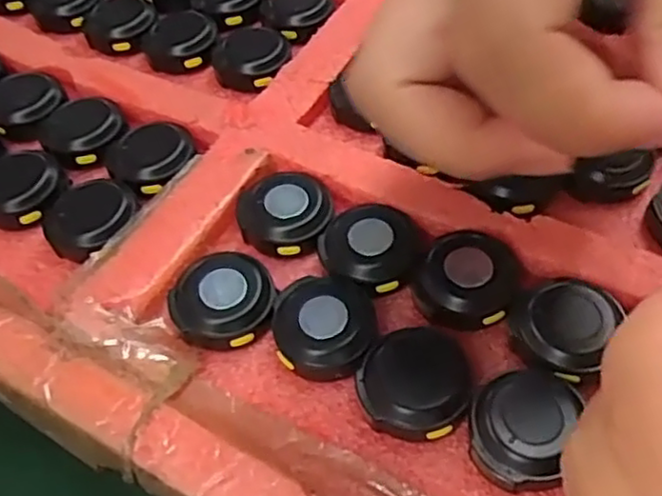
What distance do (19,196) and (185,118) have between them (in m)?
0.062

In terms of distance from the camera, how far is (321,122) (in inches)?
10.16

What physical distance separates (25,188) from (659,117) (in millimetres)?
196

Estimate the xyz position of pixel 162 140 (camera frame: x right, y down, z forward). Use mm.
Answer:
(-60, -38, 246)

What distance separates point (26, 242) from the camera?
235 mm

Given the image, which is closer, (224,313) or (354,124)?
(224,313)

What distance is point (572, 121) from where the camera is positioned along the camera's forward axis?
0.413 feet

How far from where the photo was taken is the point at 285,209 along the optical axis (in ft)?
0.720

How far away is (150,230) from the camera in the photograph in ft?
0.722

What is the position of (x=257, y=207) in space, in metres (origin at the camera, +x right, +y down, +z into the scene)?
(-0.024, -0.013, 0.223)

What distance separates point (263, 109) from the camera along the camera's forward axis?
0.820ft

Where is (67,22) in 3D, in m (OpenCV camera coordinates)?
(-0.114, -0.097, 0.298)

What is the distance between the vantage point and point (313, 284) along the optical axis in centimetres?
20.3

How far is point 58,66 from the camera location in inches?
10.80

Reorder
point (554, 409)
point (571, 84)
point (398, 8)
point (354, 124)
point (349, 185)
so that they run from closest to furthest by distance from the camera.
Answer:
point (571, 84), point (398, 8), point (554, 409), point (349, 185), point (354, 124)

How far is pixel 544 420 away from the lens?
172mm

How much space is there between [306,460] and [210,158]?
0.109 meters

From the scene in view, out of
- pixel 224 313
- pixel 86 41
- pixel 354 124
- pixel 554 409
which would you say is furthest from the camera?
pixel 86 41

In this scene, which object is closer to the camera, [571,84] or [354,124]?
[571,84]

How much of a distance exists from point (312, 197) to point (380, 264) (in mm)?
34

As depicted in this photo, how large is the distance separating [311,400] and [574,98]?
0.362 feet

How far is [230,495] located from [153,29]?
7.94 inches

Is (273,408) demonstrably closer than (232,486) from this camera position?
No
